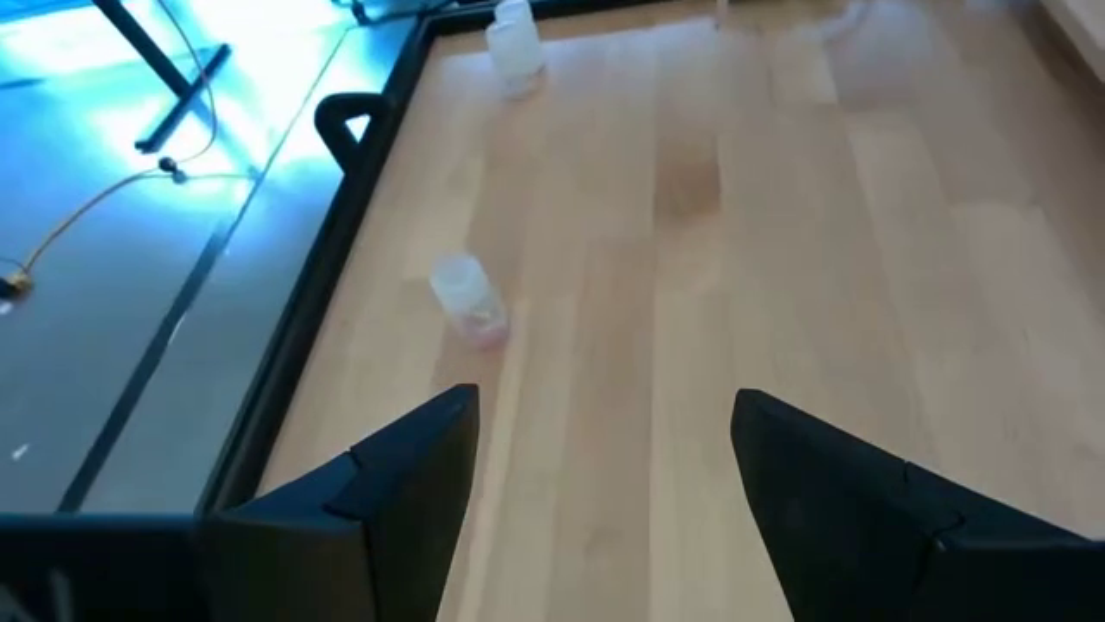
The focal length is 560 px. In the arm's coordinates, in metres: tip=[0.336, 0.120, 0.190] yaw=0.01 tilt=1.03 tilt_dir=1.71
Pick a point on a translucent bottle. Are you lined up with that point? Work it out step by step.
Translucent bottle: pixel (467, 292)
Going straight down, the gripper lands at: (669, 611)
Gap right in the picture ≈ -0.094 m
Gap up in the picture ≈ 0.162 m
Picture right, in the arm's axes = (cos(yaw), sin(yaw)) = (cos(0.01), sin(0.01)) = (1.000, 0.010)
Picture up, in the arm's axes = (-sin(yaw), cos(yaw)) = (-0.010, 1.000)
Move = gap right × picture right + gap up × picture up = -0.094 × (1.000, 0.010) + 0.162 × (-0.010, 1.000) = (-0.096, 0.161) m
Goal = tip + move = (0.336, 0.120) + (-0.096, 0.161) = (0.240, 0.281) m
Distance to move = √((-0.096)² + 0.161²) = 0.187 m
Lined up (within 0.02 m)? 0.187 ≥ 0.02, so no
